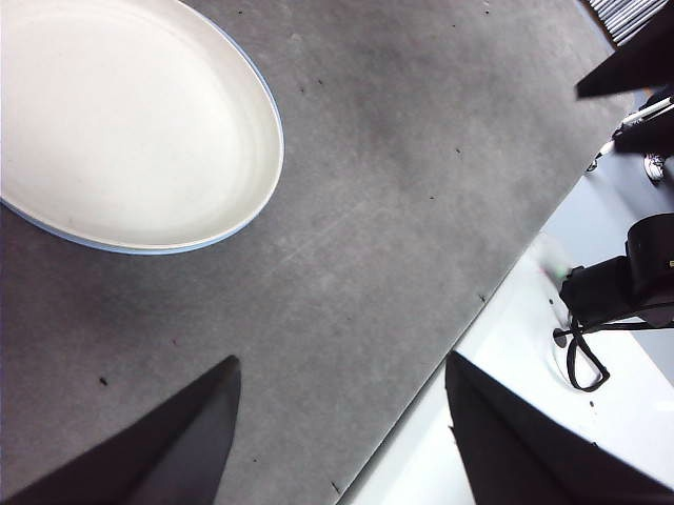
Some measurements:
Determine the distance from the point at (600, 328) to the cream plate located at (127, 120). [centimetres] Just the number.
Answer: 45.9
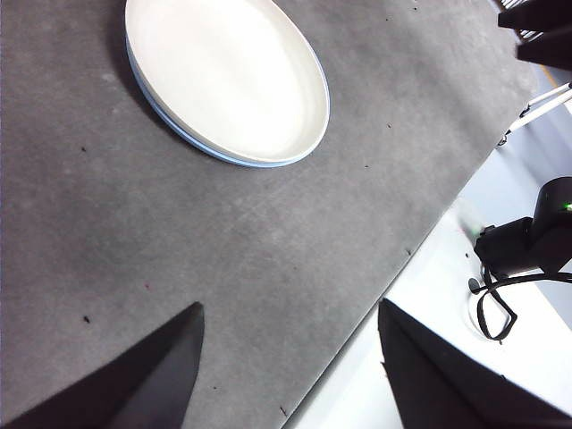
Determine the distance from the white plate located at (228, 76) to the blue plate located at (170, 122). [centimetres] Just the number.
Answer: 9.4
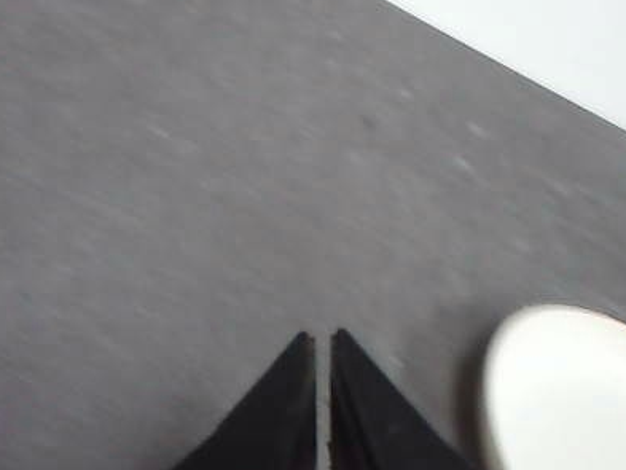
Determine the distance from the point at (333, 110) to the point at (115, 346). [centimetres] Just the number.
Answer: 25.4
